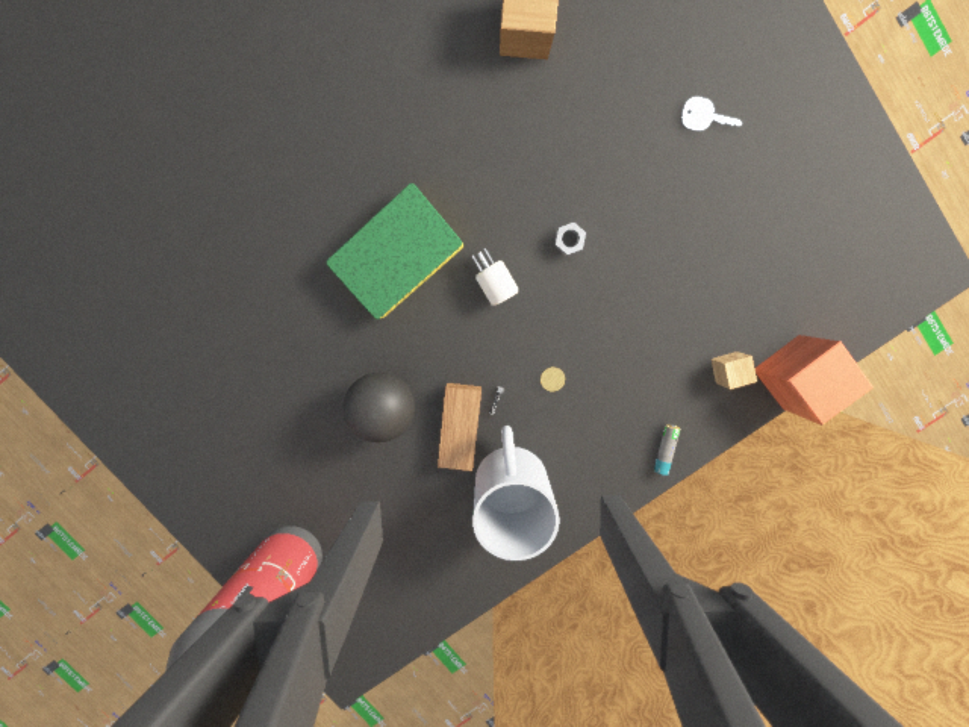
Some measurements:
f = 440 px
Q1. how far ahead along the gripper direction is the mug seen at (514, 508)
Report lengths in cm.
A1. About 28.2 centimetres.

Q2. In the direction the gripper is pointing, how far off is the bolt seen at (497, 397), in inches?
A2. About 11.1 inches.

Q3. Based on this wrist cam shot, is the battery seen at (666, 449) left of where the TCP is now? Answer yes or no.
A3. No.

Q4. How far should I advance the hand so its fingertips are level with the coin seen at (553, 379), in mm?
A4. About 286 millimetres.

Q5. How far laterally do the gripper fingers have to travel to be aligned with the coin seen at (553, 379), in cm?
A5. Right by 6.8 centimetres.

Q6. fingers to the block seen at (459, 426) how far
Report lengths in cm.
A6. About 27.7 centimetres.

